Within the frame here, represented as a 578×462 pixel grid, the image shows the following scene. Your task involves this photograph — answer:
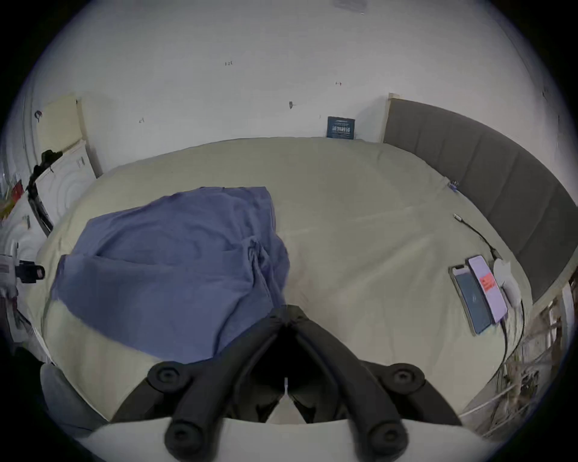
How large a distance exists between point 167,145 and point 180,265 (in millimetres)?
1067

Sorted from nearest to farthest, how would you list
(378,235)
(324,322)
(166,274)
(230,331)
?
1. (230,331)
2. (324,322)
3. (166,274)
4. (378,235)

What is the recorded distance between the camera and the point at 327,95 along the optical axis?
756 mm

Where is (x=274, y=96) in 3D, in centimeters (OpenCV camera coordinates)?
(-7.8, -74.1, 75.0)

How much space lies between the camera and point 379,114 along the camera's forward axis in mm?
816

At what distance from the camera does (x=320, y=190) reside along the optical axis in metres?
0.38

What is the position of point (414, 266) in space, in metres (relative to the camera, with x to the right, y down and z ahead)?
(0.209, 0.059, 0.232)

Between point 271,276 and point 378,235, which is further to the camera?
point 378,235

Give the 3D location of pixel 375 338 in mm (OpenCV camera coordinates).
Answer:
(105, 130, 164)

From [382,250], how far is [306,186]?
8.98 inches

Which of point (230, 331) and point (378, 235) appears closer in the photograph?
point (230, 331)

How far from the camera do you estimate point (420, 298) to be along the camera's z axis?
194mm

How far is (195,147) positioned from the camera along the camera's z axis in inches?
30.97

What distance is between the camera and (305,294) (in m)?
0.21

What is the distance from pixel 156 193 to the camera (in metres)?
0.40

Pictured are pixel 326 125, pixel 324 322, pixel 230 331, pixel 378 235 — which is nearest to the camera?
pixel 230 331

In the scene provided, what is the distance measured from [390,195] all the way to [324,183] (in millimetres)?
172

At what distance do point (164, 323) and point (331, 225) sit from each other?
0.30 meters

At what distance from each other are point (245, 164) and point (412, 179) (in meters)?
0.54

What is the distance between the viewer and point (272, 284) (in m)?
0.20

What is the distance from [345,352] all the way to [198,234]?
27.3 cm

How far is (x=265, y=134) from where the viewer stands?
89.6 cm

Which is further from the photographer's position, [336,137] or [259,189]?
[336,137]
